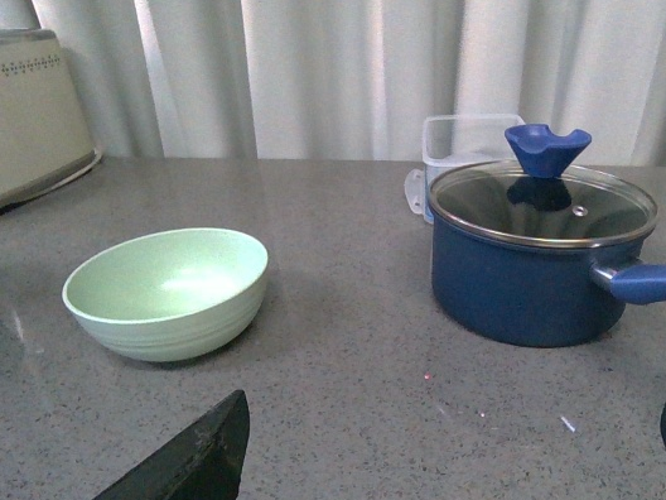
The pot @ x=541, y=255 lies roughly 24.2 centimetres from the fingertips.
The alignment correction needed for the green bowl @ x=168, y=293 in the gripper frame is 20.1 centimetres left and 13.6 centimetres down.
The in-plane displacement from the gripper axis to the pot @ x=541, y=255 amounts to 8.0 centimetres right and 7.2 centimetres down.
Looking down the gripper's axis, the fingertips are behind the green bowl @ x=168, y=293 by 27.5 centimetres.
